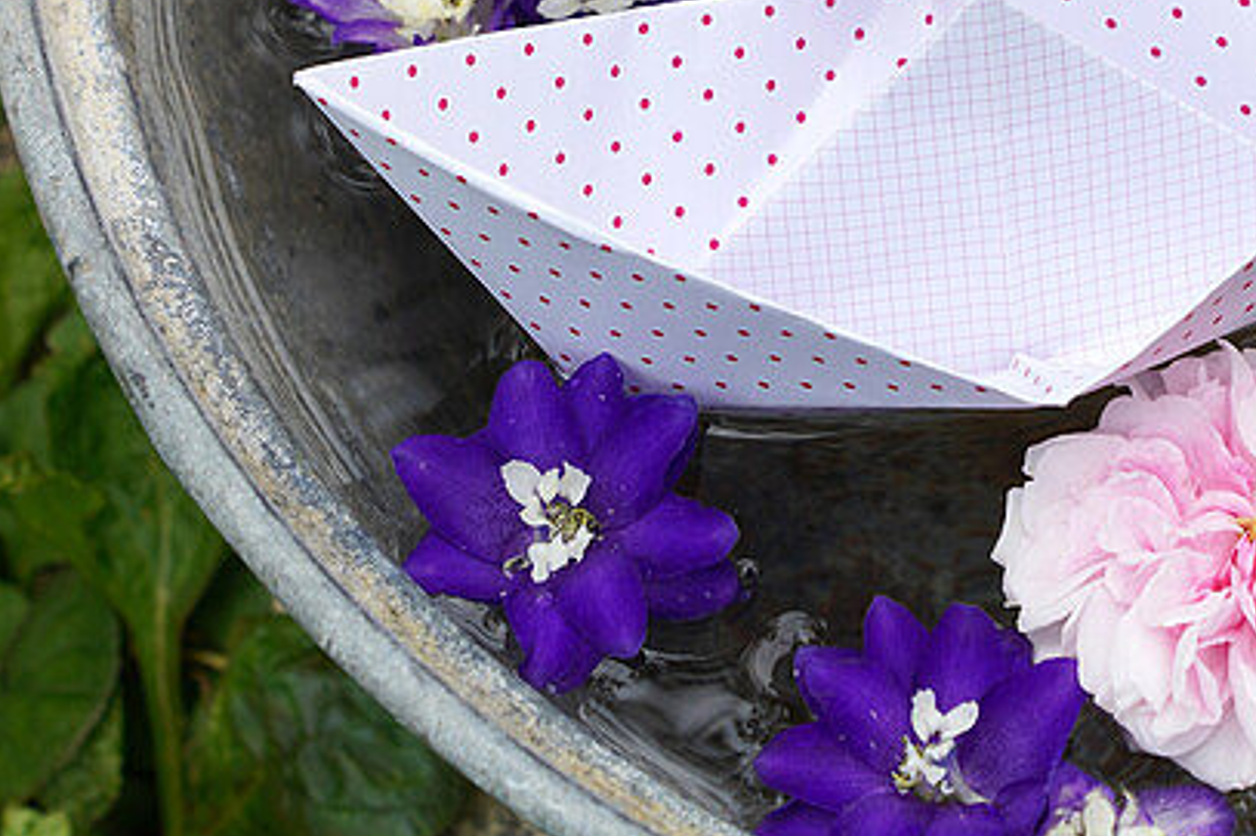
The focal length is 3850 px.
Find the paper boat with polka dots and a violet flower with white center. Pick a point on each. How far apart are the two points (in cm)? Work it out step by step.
Paper boat with polka dots: at (982, 146), depth: about 47.4 cm
Violet flower with white center: at (572, 516), depth: about 48.0 cm
Difference in the image plane: about 6.9 cm
Depth difference = 48.0 - 47.4 = 0.6 cm
Distance = sqrt(difference in the image plane^2 + depth difference^2) = sqrt(6.9^2 + 0.6^2) = 6.9 cm
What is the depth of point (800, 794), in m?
0.472
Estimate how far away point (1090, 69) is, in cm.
47.3
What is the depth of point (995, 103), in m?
0.474
